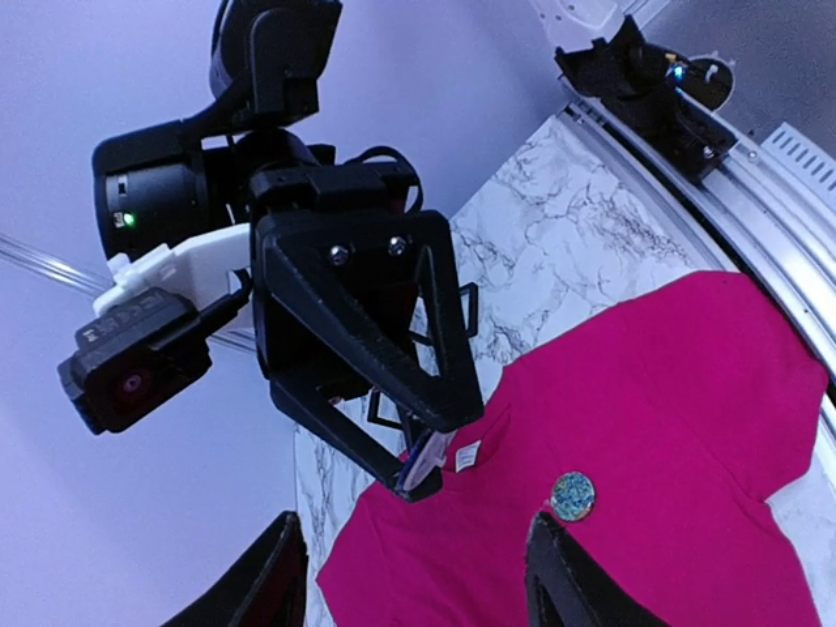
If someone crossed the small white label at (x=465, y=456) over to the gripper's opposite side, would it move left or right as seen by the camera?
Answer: left
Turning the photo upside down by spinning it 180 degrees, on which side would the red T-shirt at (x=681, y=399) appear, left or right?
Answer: left
